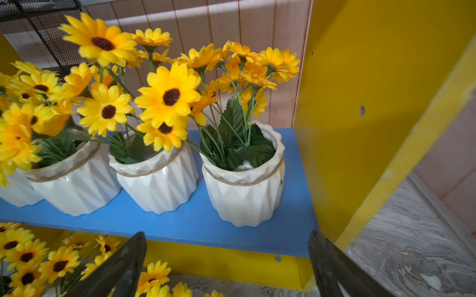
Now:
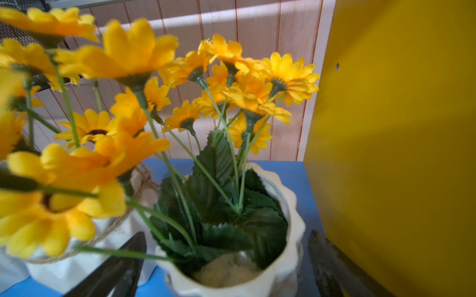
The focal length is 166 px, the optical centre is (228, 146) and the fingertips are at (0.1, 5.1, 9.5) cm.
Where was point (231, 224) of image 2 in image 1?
[245, 151]
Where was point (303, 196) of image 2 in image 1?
[292, 150]
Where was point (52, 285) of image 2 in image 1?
[139, 193]
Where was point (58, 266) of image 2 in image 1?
[145, 178]
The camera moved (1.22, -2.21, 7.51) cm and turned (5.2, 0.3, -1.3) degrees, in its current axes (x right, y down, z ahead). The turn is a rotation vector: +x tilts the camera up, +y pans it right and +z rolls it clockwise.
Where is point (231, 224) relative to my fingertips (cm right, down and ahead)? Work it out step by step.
Same point in image 1: (245, 151)
Lens distortion: small, but non-square pixels can throw off triangulation
Depth by eye ≈ 9.5 cm
Right of the camera ≈ 0.2 cm
Down from the camera ≈ 4.2 cm
From the fingertips = (right, down, depth) - fingertips = (0.2, 4.2, 9.5) - (0.1, 5.1, 9.5) = (0.1, -0.9, 0.0) cm
Between the fingers? yes
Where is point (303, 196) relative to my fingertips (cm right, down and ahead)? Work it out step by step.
Same point in image 1: (292, 150)
Lens distortion: small, but non-square pixels can throw off triangulation
Depth by eye ≈ 19.9 cm
Right of the camera ≈ 9.0 cm
Down from the camera ≈ 5.6 cm
From the fingertips = (right, down, depth) - fingertips = (9.0, 5.6, 19.9) - (0.1, 5.1, 9.5) = (8.9, 0.5, 10.4) cm
Between the fingers? no
